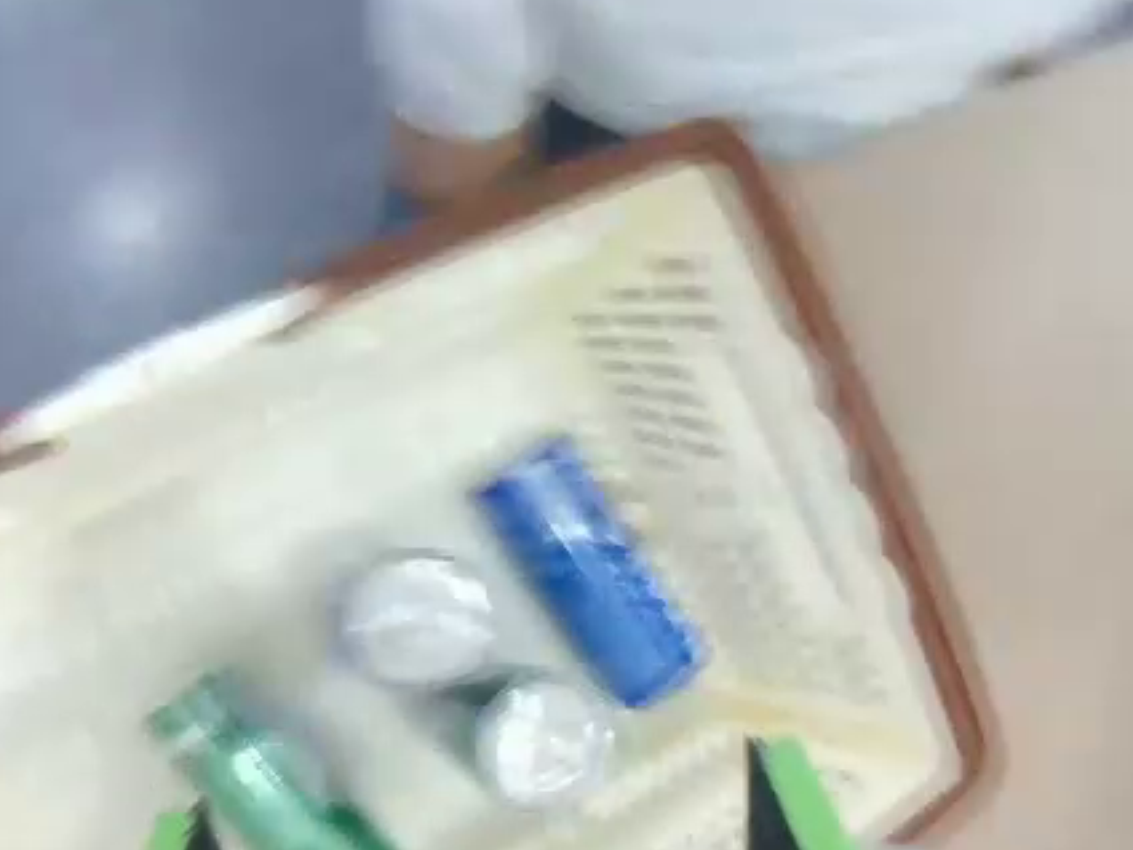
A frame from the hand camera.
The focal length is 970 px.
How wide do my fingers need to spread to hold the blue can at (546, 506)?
Around 4.9cm across.

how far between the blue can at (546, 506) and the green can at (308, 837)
The distance is about 17.4cm.

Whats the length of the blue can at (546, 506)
About 12.5cm, I think.

